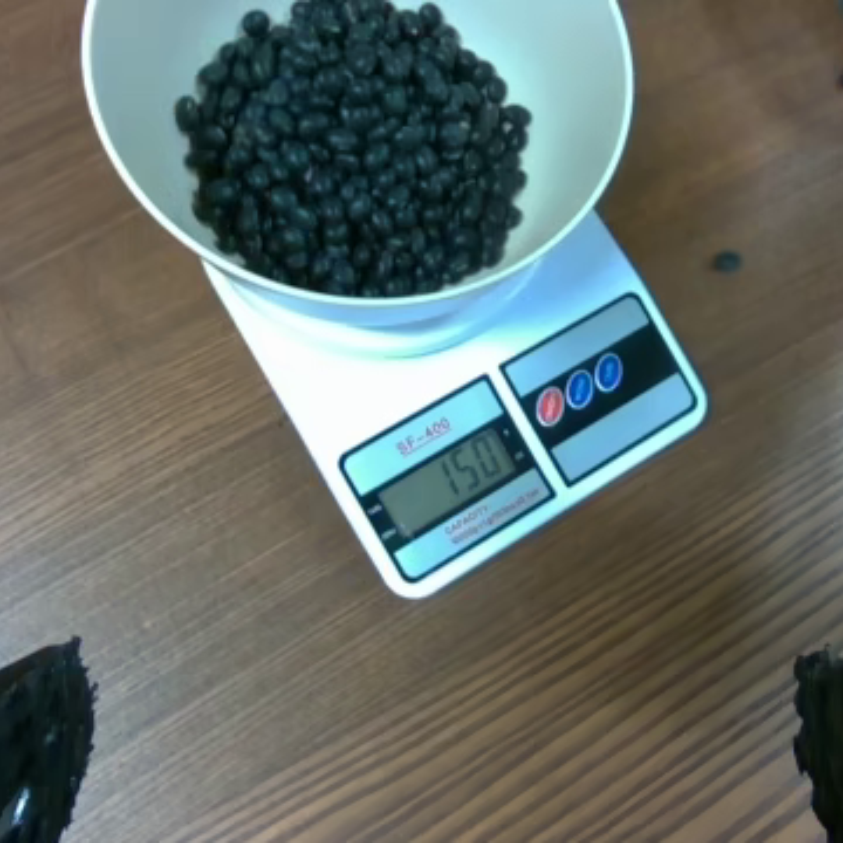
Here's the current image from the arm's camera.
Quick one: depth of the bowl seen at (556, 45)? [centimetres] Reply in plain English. 27.4 centimeters or so.
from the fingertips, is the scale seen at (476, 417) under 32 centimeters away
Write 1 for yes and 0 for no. 1
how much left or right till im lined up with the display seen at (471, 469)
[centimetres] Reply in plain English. Probably 0.4 centimeters to the right.
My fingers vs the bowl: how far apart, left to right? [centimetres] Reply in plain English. 3.5 centimeters to the right, roughly.
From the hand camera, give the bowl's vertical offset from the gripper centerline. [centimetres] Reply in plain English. Should be 7.4 centimeters up.
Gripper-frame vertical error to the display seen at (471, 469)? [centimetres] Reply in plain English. It's 7.3 centimeters down in the gripper's frame.
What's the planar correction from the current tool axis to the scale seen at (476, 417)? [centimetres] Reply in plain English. The gripper should go 0.6 centimeters to the right and 5.6 centimeters down.
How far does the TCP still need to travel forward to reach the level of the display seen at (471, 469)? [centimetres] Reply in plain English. Roughly 18.5 centimeters.
